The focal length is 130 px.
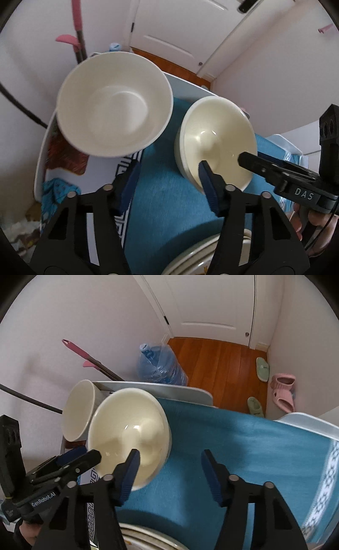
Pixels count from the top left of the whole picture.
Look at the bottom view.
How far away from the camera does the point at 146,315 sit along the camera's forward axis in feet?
2.666

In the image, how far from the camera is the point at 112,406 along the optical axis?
161 millimetres

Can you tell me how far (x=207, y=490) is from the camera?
0.144 meters

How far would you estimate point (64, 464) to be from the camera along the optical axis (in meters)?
0.114

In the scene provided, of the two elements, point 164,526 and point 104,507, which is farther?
point 164,526

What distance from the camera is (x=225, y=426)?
154 millimetres

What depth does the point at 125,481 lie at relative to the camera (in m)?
0.077

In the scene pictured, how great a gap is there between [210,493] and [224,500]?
0.315 ft

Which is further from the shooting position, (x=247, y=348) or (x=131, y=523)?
(x=247, y=348)

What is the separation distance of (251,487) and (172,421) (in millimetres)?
133

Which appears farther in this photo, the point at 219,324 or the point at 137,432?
the point at 219,324

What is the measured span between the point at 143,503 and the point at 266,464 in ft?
0.598

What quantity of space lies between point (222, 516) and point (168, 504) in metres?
0.077

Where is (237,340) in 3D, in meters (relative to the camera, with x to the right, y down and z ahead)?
(0.632, -0.722, 0.934)

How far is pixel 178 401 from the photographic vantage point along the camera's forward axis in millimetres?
183

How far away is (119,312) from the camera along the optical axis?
1.983 feet

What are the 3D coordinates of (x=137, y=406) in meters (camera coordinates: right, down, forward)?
(-0.041, -0.016, 0.165)
